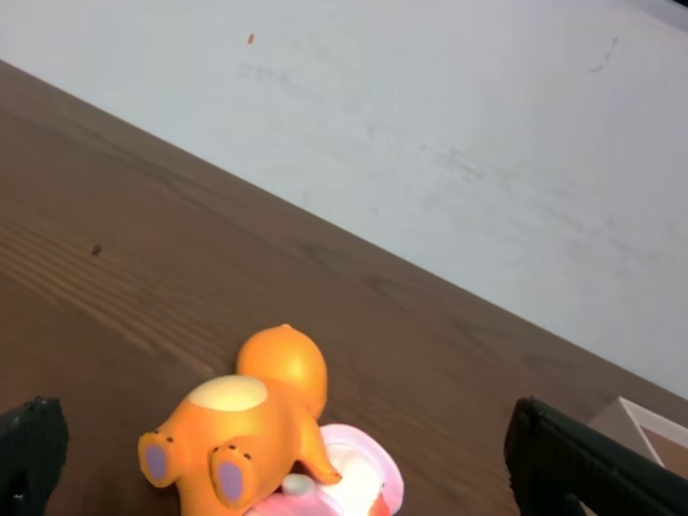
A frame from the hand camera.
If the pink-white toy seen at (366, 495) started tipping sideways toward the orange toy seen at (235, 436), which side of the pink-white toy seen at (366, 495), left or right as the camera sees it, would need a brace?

Left.

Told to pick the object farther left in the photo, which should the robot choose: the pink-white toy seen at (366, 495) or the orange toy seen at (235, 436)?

The orange toy.

